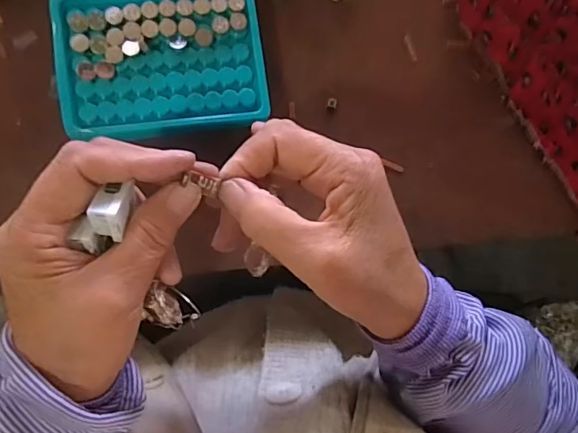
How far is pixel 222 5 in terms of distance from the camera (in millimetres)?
345

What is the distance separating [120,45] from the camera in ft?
1.111

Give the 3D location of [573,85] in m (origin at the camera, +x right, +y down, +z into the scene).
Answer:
(0.229, -0.104, 0.391)

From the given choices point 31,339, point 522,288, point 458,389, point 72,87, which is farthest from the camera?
point 522,288

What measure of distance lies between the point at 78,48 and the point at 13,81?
69 millimetres

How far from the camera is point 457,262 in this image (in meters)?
1.077

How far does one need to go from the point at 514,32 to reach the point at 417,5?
79 mm

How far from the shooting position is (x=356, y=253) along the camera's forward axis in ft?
0.755

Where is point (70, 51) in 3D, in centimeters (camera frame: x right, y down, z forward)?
(-14.2, -10.7, 33.8)

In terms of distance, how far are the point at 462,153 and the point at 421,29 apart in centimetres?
10.1

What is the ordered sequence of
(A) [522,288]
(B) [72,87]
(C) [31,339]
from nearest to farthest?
(C) [31,339]
(B) [72,87]
(A) [522,288]

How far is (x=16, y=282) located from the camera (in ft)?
0.725

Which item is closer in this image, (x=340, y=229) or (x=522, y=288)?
(x=340, y=229)

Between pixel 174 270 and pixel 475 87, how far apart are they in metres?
0.278

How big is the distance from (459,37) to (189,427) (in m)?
0.343

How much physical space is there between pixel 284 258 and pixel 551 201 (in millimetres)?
266

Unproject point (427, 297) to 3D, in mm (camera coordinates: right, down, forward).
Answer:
(72, 42, 252)

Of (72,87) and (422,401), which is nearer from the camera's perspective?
(422,401)

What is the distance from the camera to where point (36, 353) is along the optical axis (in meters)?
0.226

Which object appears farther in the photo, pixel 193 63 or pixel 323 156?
pixel 193 63

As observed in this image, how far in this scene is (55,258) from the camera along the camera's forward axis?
21.9 cm

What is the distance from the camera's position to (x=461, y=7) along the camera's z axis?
1.274 feet

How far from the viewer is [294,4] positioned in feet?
1.263
